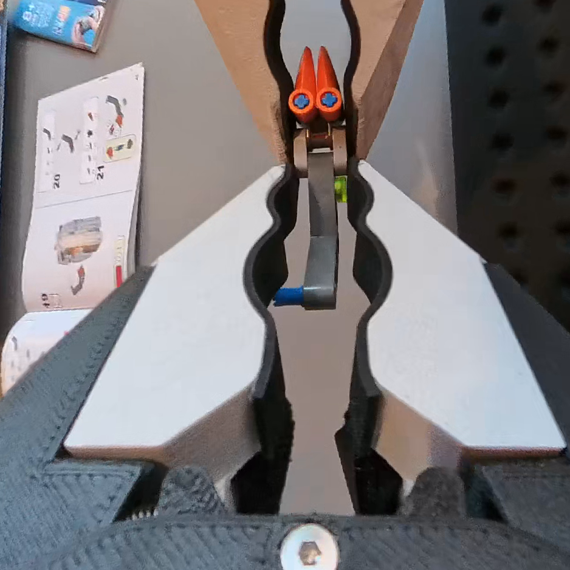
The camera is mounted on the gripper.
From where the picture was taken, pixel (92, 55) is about 15.6in away.
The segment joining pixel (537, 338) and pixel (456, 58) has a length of 7.7in.
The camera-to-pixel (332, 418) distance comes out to 11.2in.
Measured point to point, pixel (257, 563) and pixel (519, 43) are 9.3in apart.
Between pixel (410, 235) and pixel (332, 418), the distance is 7.9in.
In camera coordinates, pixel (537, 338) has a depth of 3.1in.
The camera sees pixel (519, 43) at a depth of 8.1in.
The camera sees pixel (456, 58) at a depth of 8.8in.
